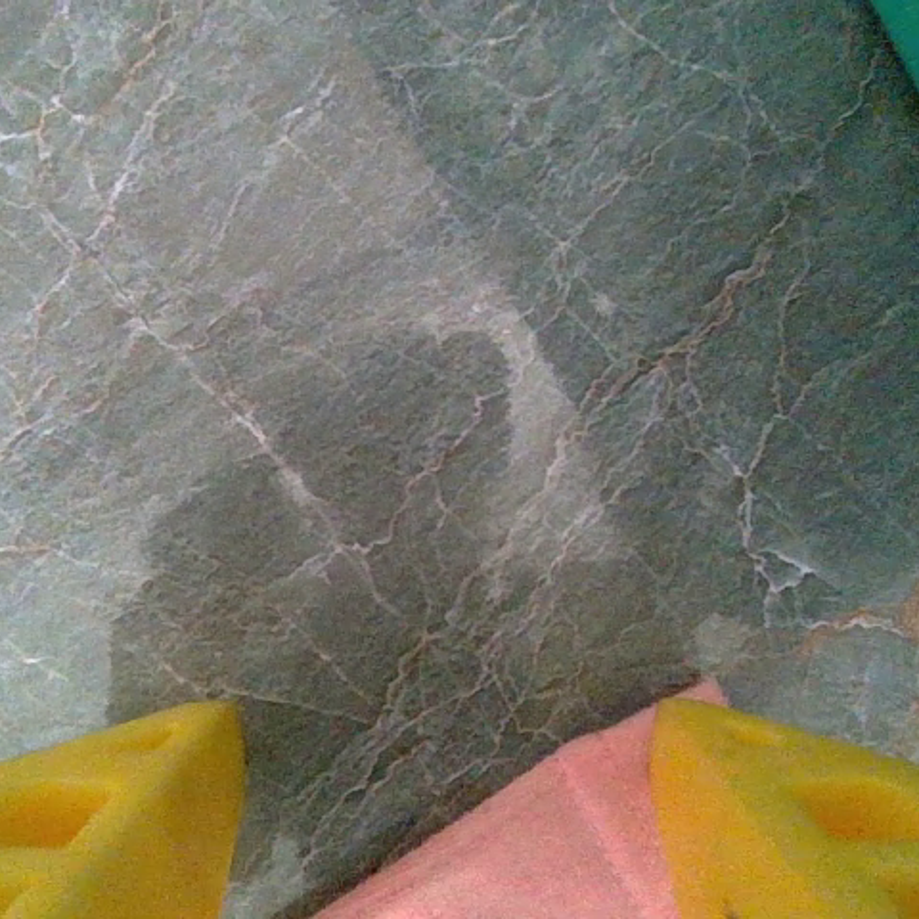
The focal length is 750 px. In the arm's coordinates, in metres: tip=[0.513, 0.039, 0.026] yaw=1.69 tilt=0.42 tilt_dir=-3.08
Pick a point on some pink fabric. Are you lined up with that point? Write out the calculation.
Pink fabric: at (561, 843)
Spot straight below the gripper: (446, 720)
Gap right in the image ≈ 0.015 m
Gap up in the image ≈ -0.018 m
Image right, in the arm's axes = (cos(yaw), sin(yaw)) = (cos(1.69), sin(1.69)) = (-0.119, 0.993)
Image up, in the arm's axes = (-sin(yaw), cos(yaw)) = (-0.993, -0.119)
Move = gap right × image right + gap up × image up = 0.015 × (-0.119, 0.993) + (-0.018) × (-0.993, -0.119) = (0.016, 0.017) m
Goal = tip + move = (0.513, 0.039) + (0.016, 0.017) = (0.529, 0.056) m
Distance to move = √(0.016² + 0.017²) = 0.023 m
Lined up (within 0.02 m)? 0.023 ≥ 0.02, so no
